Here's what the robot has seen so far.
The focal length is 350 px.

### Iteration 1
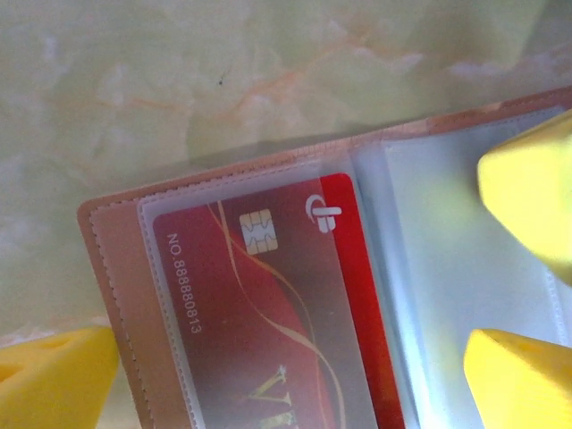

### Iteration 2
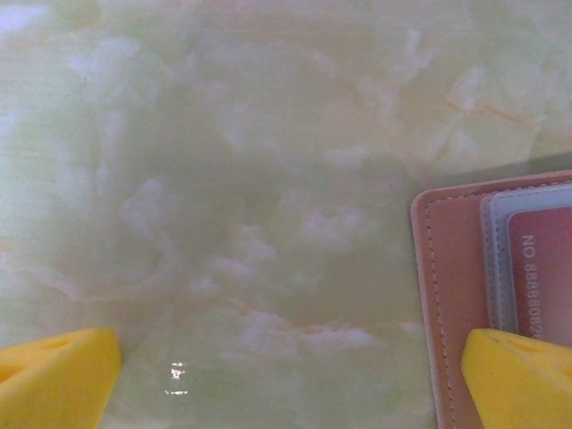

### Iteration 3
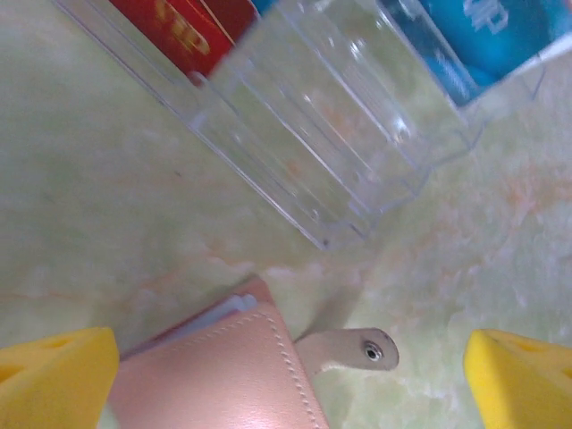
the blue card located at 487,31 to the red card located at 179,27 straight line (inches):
5.4
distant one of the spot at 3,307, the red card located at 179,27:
red card located at 179,27
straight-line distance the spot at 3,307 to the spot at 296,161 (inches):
5.8
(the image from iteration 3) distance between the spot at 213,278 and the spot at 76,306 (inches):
2.2
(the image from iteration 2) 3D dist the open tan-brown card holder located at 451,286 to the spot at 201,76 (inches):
3.4
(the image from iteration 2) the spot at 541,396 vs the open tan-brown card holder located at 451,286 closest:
spot at 541,396
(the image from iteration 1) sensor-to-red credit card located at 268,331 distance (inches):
3.8
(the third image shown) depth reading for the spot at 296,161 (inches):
8.0
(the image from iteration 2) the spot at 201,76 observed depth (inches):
3.7
